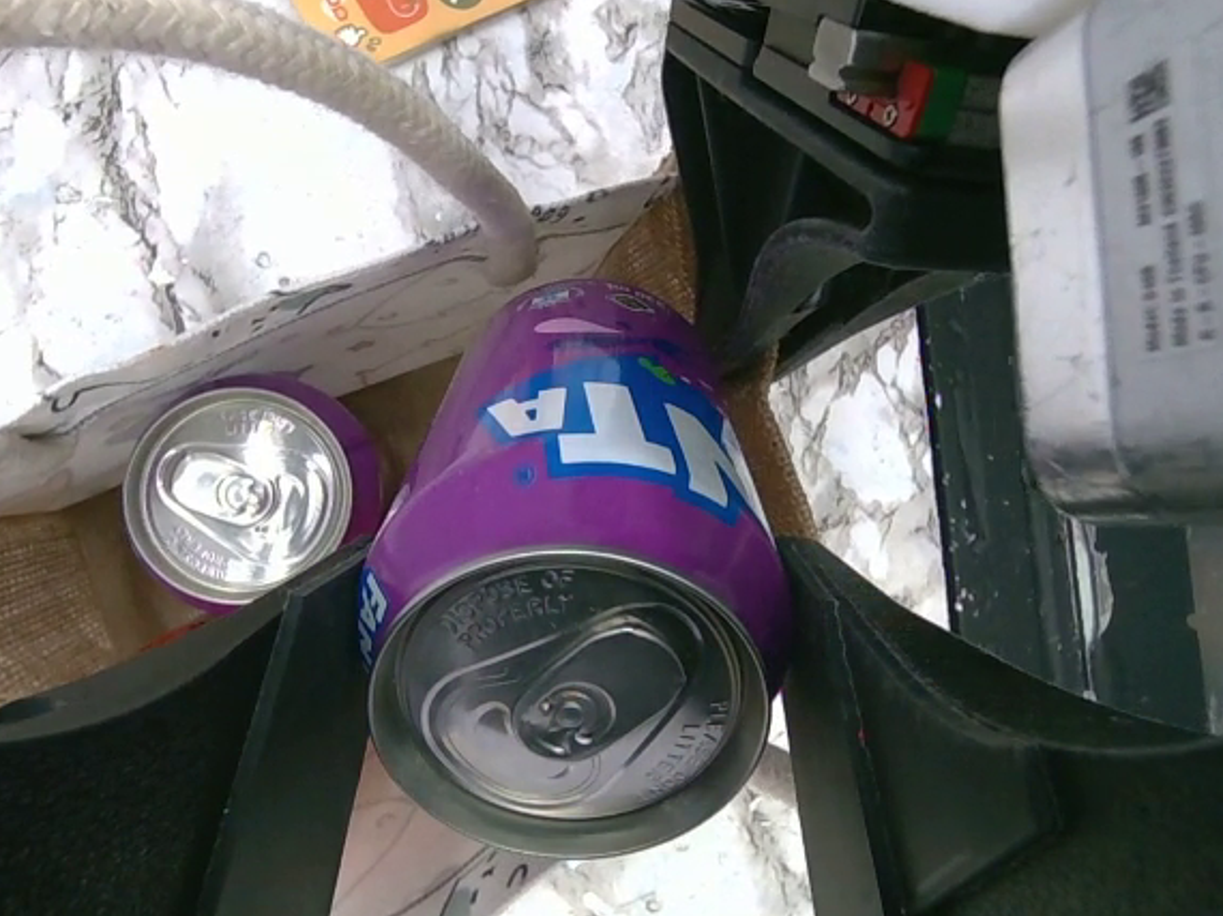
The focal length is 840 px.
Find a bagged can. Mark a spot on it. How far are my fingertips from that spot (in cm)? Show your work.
Where the fingertips would meet: pixel (582, 557), depth ≈ 14.9 cm
Bagged can: pixel (241, 490), depth ≈ 20.9 cm
Forward = object depth − fingertip depth = 20.9 − 14.9 = 6.0 cm
Right of the fingertips ≈ -8.8 cm
Down from the fingertips ≈ -0.9 cm
Total distance = √(forward² + right² + down²) = √(6.0² + (-8.8)² + (-0.9)²) = 10.7 cm
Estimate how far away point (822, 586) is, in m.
0.115
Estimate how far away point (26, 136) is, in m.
0.306
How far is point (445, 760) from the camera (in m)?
0.116
